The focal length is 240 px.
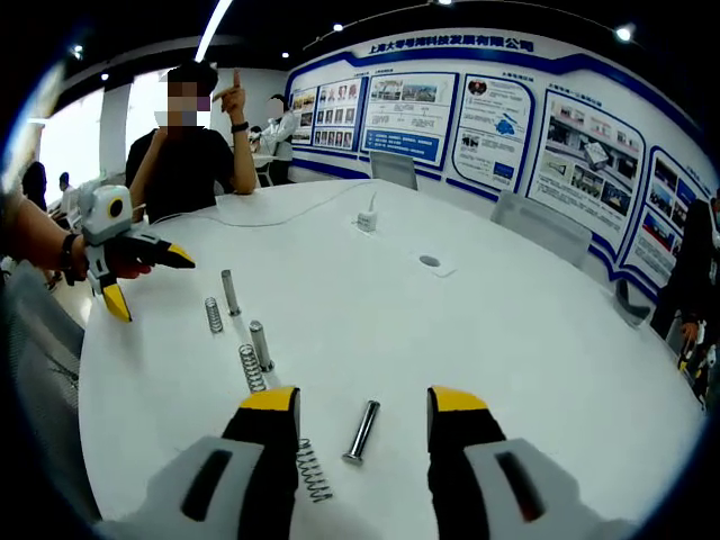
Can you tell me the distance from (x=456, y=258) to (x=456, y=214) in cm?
40.0

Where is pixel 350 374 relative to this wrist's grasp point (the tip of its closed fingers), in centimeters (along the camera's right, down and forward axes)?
(-1.7, 2.8, 8.6)

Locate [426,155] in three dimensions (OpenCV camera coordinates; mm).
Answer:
(613, -1207, 2057)

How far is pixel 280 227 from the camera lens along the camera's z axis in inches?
18.91

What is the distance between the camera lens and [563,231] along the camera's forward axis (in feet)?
2.057

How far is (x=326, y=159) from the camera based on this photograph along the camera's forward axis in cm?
320.7

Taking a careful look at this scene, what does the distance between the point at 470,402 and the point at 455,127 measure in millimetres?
2315

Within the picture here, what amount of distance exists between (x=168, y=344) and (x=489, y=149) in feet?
7.285

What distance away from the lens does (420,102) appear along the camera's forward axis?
73.53 inches

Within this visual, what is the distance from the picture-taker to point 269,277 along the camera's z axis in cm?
32.5

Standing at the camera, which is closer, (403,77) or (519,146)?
(519,146)

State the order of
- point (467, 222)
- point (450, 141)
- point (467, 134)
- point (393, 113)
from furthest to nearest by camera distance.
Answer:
1. point (393, 113)
2. point (450, 141)
3. point (467, 134)
4. point (467, 222)

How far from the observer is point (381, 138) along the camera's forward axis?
2377mm

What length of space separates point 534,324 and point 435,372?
0.221 metres

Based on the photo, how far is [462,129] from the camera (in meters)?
1.687

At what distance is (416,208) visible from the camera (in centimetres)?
75.7

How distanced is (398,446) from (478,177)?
6.986ft

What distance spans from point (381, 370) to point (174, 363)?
0.708 feet

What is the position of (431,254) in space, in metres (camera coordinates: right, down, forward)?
(0.134, -0.048, 0.461)

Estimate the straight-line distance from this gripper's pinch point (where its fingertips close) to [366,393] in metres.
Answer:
0.082

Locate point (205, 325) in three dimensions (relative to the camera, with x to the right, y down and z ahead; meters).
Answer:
(-0.184, 0.054, 0.227)

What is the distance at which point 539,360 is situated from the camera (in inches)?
9.56

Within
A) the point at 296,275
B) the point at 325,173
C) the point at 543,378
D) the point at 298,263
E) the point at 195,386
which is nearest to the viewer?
the point at 195,386

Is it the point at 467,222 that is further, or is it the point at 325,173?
the point at 325,173

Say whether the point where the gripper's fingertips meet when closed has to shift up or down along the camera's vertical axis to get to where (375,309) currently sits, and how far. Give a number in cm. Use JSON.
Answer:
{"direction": "up", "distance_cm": 2.2}

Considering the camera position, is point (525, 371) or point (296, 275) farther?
point (296, 275)

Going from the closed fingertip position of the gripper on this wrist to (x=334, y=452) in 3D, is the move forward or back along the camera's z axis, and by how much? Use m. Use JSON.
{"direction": "forward", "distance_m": 0.019}
